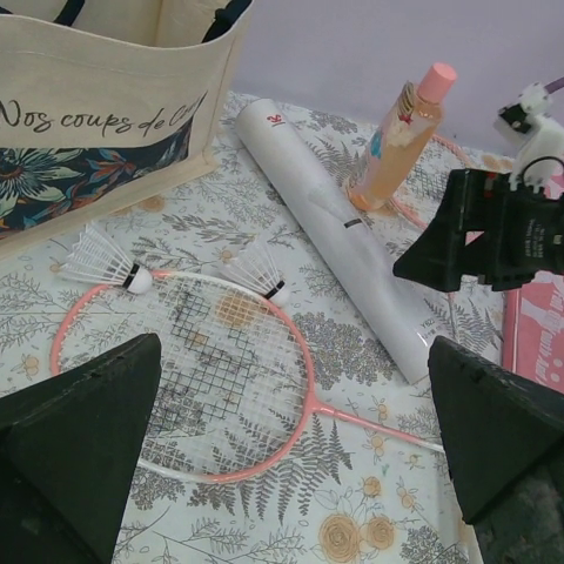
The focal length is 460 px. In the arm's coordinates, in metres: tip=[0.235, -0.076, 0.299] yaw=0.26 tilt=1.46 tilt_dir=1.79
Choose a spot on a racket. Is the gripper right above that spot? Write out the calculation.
Racket: at (237, 400)
Where the gripper would land: (180, 491)
Error right in the image ≈ 0.042 m
Error up in the image ≈ 0.084 m
Image right, in the arm's axes = (cos(yaw), sin(yaw)) = (cos(0.26), sin(0.26)) = (0.966, 0.257)
Image up, in the arm's axes = (-sin(yaw), cos(yaw)) = (-0.257, 0.966)
Move = error right × image right + error up × image up = 0.042 × (0.966, 0.257) + 0.084 × (-0.257, 0.966) = (0.019, 0.092) m
Goal = tip + move = (0.235, -0.076) + (0.019, 0.092) = (0.254, 0.016) m
Length of the move = √(0.019² + 0.092²) = 0.094 m
Lined up (within 0.02 m)? 0.094 ≥ 0.02, so no
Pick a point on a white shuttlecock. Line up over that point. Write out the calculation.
White shuttlecock: at (96, 261)
Where the gripper would land: (180, 491)
Error right in the image ≈ -0.107 m
Error up in the image ≈ 0.178 m
Image right, in the arm's axes = (cos(yaw), sin(yaw)) = (cos(0.26), sin(0.26)) = (0.966, 0.257)
Image up, in the arm's axes = (-sin(yaw), cos(yaw)) = (-0.257, 0.966)
Move = error right × image right + error up × image up = -0.107 × (0.966, 0.257) + 0.178 × (-0.257, 0.966) = (-0.149, 0.144) m
Goal = tip + move = (0.235, -0.076) + (-0.149, 0.144) = (0.086, 0.068) m
Length of the move = √((-0.149)² + 0.144²) = 0.207 m
Lined up to begin with (within 0.02 m)? 0.207 ≥ 0.02, so no
